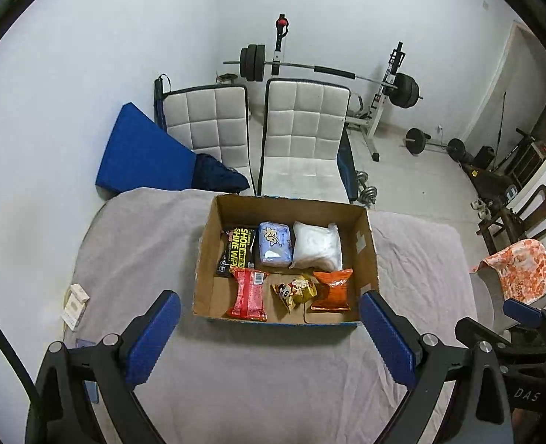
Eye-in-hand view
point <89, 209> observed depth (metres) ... 0.511
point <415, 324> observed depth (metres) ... 0.459
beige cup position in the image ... Beige cup not visible
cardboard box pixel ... <208, 267>
